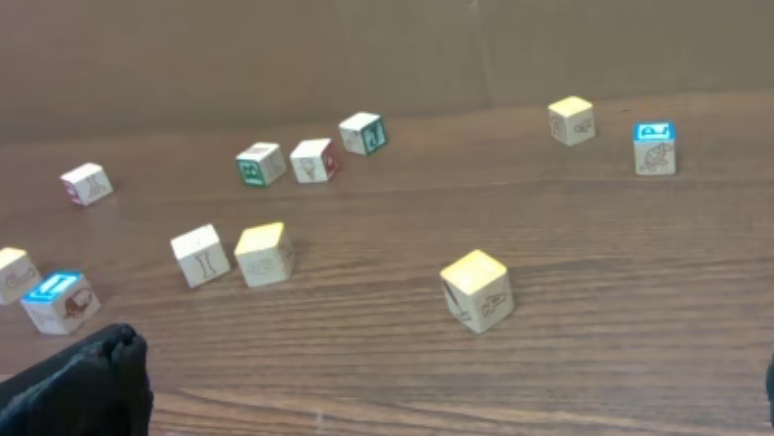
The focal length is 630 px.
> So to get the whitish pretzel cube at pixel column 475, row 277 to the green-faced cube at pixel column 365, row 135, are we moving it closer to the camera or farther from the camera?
Farther
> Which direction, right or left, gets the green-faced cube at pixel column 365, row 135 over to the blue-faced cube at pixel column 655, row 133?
Right
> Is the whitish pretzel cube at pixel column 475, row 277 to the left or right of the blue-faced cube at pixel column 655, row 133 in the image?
Left
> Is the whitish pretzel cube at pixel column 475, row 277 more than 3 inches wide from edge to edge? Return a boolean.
False
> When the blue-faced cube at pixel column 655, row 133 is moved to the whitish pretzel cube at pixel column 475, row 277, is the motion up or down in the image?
Down
